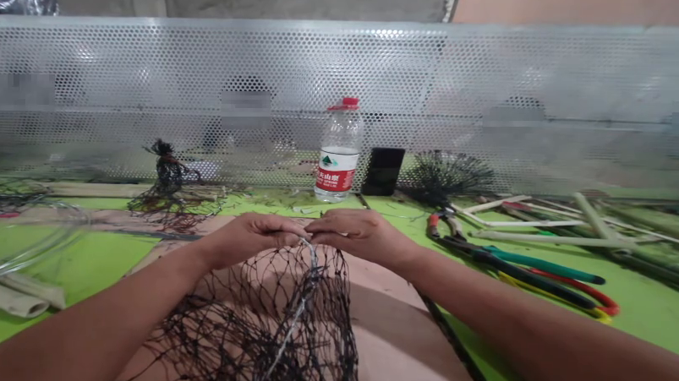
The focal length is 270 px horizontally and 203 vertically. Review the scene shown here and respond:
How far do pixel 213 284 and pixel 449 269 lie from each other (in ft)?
0.944

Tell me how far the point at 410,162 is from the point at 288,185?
1.108 feet

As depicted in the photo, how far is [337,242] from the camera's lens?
1.079ft

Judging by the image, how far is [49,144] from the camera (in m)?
0.861

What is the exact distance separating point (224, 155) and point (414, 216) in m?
0.813

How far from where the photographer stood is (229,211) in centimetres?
57.7

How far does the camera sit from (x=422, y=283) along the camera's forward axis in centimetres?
32.4

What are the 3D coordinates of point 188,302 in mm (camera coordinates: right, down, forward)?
(-183, 183, 297)

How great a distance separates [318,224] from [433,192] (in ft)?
1.543

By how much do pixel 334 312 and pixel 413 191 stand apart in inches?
20.60

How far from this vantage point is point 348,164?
2.100ft

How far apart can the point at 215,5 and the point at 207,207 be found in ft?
7.423

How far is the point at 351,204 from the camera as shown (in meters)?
0.702

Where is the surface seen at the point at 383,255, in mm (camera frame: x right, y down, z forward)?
(46, 98, 322)

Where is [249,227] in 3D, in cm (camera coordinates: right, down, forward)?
(-10.9, 5.9, 30.8)

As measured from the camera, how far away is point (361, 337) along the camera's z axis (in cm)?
30.6

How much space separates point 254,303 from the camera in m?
0.323

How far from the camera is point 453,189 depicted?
2.605 ft
